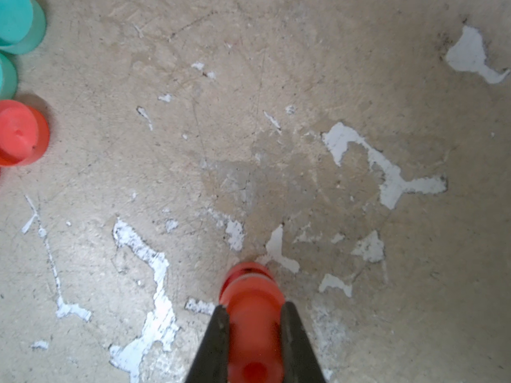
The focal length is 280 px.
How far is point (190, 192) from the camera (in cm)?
12.6
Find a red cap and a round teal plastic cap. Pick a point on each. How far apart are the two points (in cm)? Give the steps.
Red cap: at (10, 129), depth: about 12.1 cm
Round teal plastic cap: at (7, 16), depth: about 11.9 cm
Gap across the image: about 4.5 cm
Depth gap = 12.1 - 11.9 = 0.2 cm
Straight-line distance = sqrt(gap across the image^2 + depth gap^2) = sqrt(4.5^2 + 0.2^2) = 4.5 cm
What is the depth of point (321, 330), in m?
0.13
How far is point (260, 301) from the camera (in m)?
0.10
